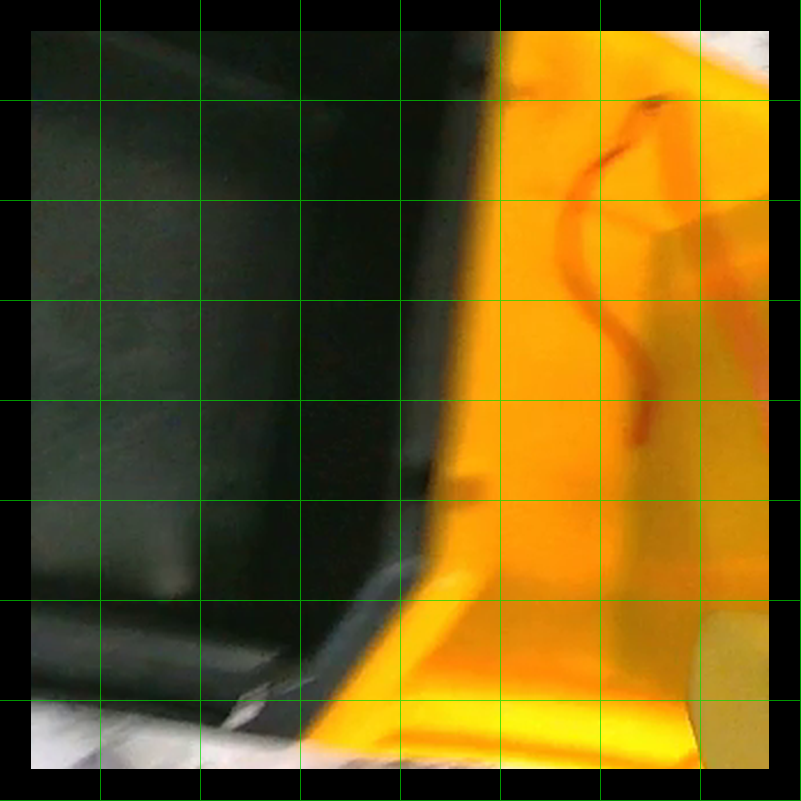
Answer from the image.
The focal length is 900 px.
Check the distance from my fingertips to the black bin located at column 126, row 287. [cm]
about 15.4 centimetres
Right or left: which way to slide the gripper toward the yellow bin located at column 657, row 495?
right
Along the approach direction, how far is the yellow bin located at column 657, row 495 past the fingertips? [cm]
about 15.4 centimetres
